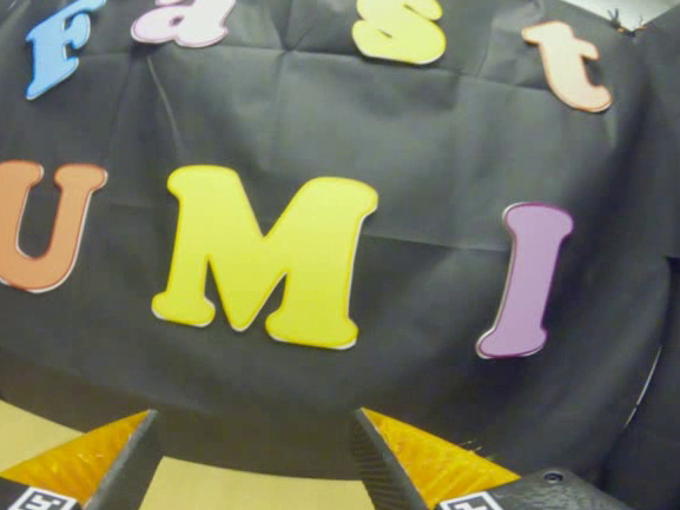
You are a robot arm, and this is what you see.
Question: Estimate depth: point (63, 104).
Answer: 49 cm

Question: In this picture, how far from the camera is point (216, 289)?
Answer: 48 cm

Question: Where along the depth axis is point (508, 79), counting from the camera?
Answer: 52 cm

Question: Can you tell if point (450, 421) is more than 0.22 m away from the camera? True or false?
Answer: True

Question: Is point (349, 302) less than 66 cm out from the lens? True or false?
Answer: True

